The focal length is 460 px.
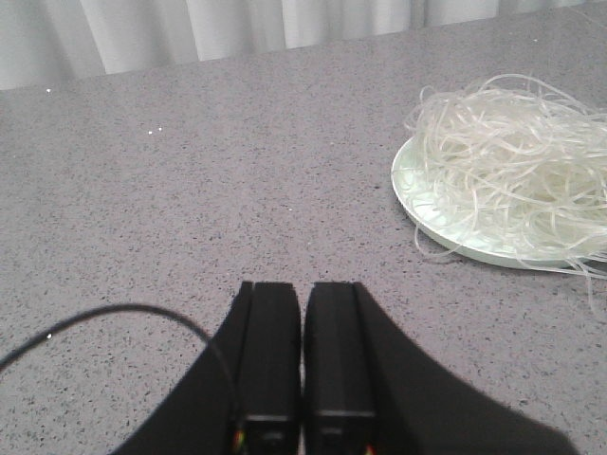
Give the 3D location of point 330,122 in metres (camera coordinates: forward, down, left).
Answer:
(0.499, -0.090, -0.028)

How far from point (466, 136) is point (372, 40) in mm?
364

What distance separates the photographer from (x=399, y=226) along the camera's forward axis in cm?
36.7

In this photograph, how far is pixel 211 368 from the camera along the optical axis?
80mm

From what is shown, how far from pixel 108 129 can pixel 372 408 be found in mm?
537

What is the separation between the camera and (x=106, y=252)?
1.248 feet

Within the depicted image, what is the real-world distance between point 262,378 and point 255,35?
660 mm

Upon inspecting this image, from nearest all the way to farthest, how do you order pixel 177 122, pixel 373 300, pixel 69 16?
pixel 373 300 < pixel 177 122 < pixel 69 16

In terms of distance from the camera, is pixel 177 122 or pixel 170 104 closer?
pixel 177 122

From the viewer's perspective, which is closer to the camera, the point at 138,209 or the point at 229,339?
the point at 229,339

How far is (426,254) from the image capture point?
342 mm

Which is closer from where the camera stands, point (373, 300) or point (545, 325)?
point (373, 300)

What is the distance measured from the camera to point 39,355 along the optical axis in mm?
311

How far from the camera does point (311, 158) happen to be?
0.452 metres

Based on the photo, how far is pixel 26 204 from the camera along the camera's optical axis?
44.5 cm

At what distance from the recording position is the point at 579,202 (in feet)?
1.004

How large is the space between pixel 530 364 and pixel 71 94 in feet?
2.026

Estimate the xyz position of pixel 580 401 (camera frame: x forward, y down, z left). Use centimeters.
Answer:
(25.0, 10.4, -14.8)

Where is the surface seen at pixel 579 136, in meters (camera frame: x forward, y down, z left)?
(0.323, -0.049, -0.189)

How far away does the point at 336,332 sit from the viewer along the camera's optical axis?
0.314ft

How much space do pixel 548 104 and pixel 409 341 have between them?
32.2cm

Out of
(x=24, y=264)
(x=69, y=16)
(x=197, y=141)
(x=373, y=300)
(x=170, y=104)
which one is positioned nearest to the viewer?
(x=373, y=300)

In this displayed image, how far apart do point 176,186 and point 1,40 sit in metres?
0.400
